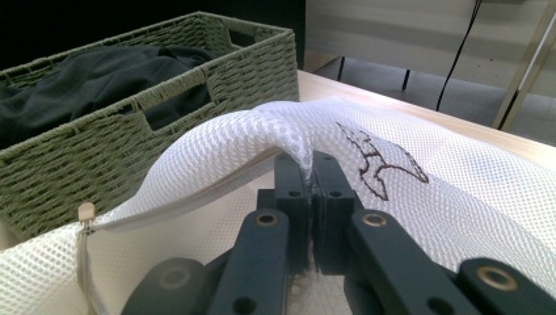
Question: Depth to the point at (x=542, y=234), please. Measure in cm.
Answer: 23.8 centimetres.

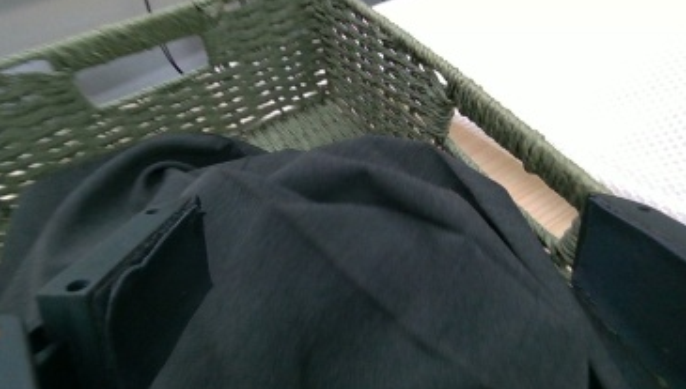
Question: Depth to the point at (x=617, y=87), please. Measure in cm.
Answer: 33.3 centimetres.

